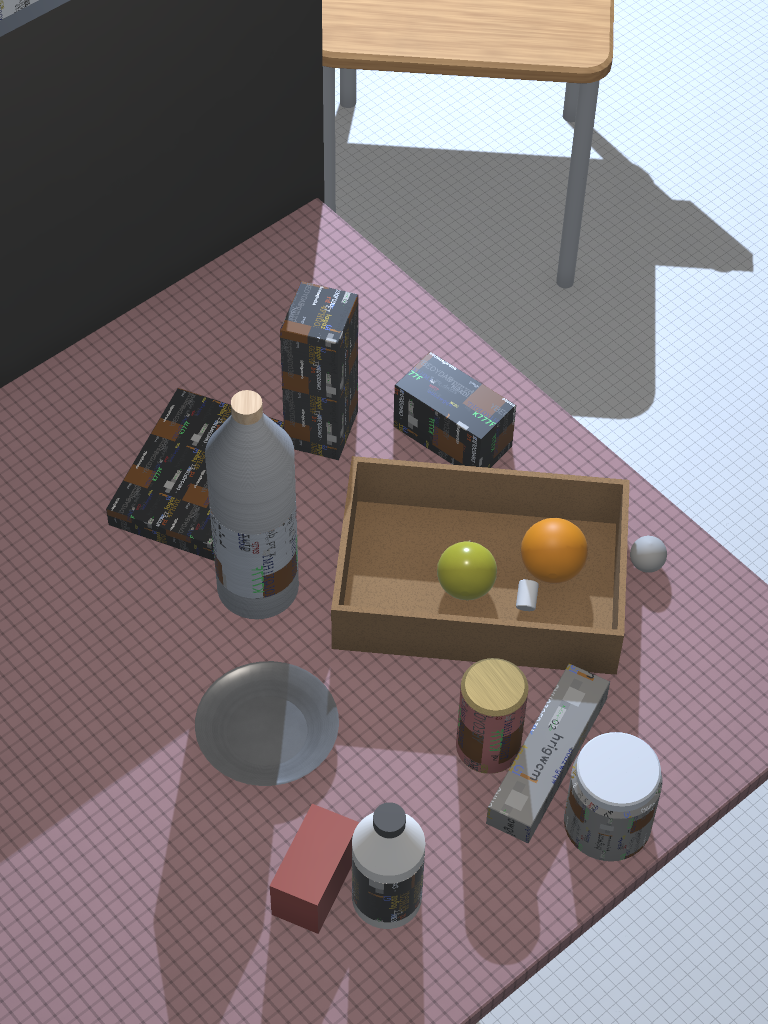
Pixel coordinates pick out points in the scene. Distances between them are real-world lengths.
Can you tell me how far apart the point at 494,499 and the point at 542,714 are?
27.9 centimetres

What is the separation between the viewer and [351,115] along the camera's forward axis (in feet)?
11.65

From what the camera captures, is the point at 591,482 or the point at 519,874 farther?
the point at 591,482

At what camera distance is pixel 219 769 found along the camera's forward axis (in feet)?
6.86

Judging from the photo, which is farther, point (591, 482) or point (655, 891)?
point (655, 891)

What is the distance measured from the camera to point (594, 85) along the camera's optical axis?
2.98 metres

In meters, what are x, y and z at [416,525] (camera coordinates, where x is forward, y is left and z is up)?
(2.295, -0.036, -0.015)

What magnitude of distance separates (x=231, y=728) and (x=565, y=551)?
0.40 m

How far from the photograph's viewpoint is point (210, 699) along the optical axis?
214.3 cm

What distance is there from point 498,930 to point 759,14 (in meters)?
2.20

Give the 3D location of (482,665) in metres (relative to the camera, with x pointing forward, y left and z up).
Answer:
(2.049, -0.097, -0.150)

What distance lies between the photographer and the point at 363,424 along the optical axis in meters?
2.38

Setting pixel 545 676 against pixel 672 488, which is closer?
pixel 545 676

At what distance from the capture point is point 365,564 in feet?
7.43

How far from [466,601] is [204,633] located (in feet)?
0.92

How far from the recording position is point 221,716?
2.14 meters

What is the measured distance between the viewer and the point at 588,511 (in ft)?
7.50
